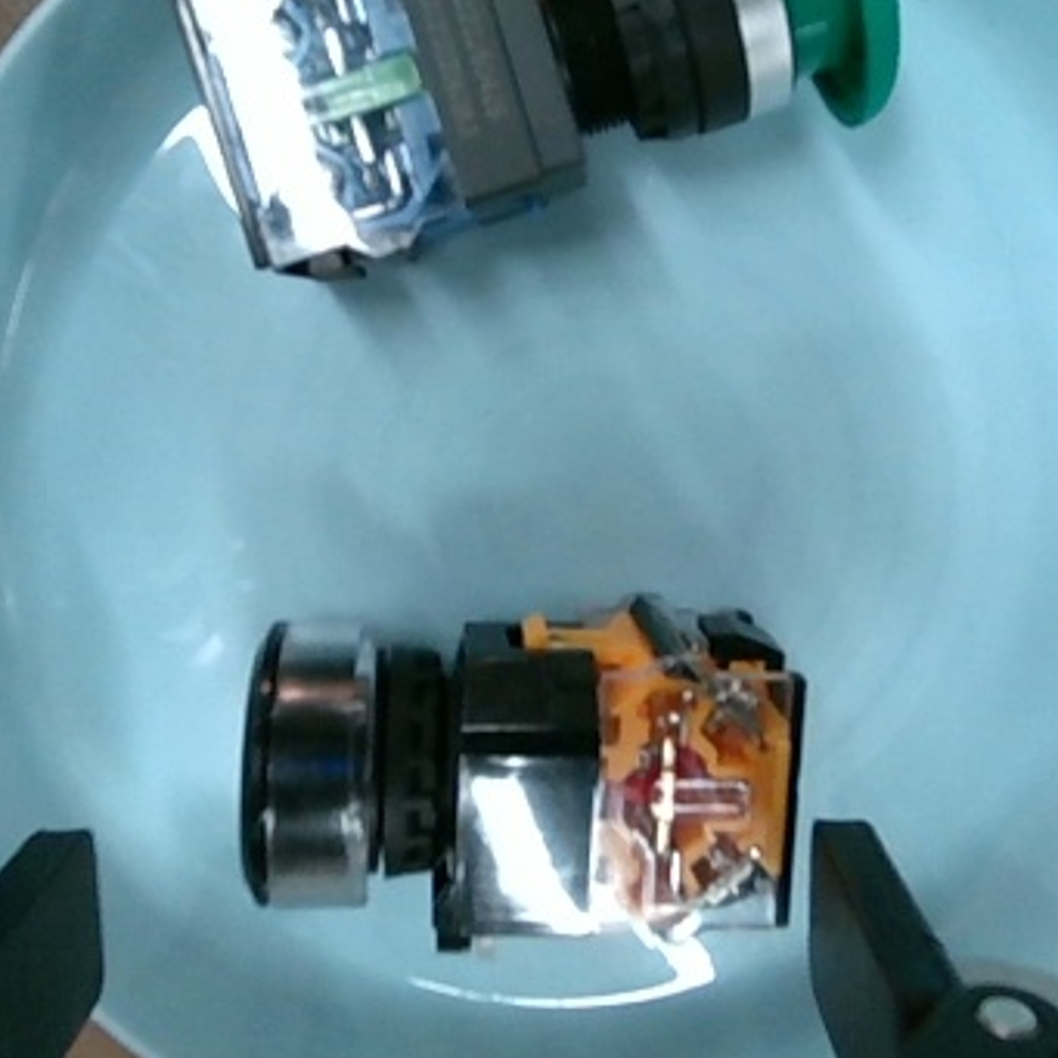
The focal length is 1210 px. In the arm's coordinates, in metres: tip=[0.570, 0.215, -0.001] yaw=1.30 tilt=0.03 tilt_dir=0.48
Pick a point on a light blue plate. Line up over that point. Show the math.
Light blue plate: pixel (994, 445)
Going straight down, the gripper lands at: (462, 849)
Error right in the image ~ 0.076 m
Error up in the image ~ 0.053 m
Image right, in the arm's axes = (cos(yaw), sin(yaw)) = (cos(1.30), sin(1.30)) = (0.267, 0.964)
Image up, in the arm's axes = (-sin(yaw), cos(yaw)) = (-0.964, 0.267)
Move = error right * image right + error up * image up = 0.076 * (0.267, 0.964) + 0.053 * (-0.964, 0.267) = (-0.031, 0.087) m
Goal = tip + move = (0.570, 0.215) + (-0.031, 0.087) = (0.539, 0.302) m
Length of the move = sqrt((-0.031)**2 + 0.087**2) = 0.092 m
Lined up to begin with (within 0.02 m)? 0.092 >= 0.02, so no
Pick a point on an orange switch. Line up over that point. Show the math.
Orange switch: pixel (525, 777)
Going straight down, the gripper lands at: (462, 849)
Error right in the image ~ 0.008 m
Error up in the image ~ 0.019 m
Image right, in the arm's axes = (cos(yaw), sin(yaw)) = (cos(1.30), sin(1.30)) = (0.267, 0.964)
Image up, in the arm's axes = (-sin(yaw), cos(yaw)) = (-0.964, 0.267)
Move = error right * image right + error up * image up = 0.008 * (0.267, 0.964) + 0.019 * (-0.964, 0.267) = (-0.016, 0.013) m
Goal = tip + move = (0.570, 0.215) + (-0.016, 0.013) = (0.554, 0.228) m
Length of the move = sqrt((-0.016)**2 + 0.013**2) = 0.021 m
Lined up to begin with (within 0.02 m)? 0.021 >= 0.02, so no
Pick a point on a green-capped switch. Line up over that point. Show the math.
Green-capped switch: pixel (513, 57)
Going straight down, the gripper lands at: (462, 849)
Error right in the image ~ 0.009 m
Error up in the image ~ 0.102 m
Image right, in the arm's axes = (cos(yaw), sin(yaw)) = (cos(1.30), sin(1.30)) = (0.267, 0.964)
Image up, in the arm's axes = (-sin(yaw), cos(yaw)) = (-0.964, 0.267)
Move = error right * image right + error up * image up = 0.009 * (0.267, 0.964) + 0.102 * (-0.964, 0.267) = (-0.096, 0.036) m
Goal = tip + move = (0.570, 0.215) + (-0.096, 0.036) = (0.474, 0.251) m
Length of the move = sqrt((-0.096)**2 + 0.036**2) = 0.103 m
Lined up to begin with (within 0.02 m)? 0.103 >= 0.02, so no
